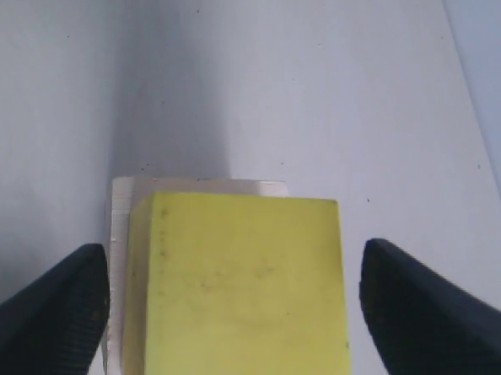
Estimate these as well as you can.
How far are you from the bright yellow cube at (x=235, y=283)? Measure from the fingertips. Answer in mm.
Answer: 3 mm
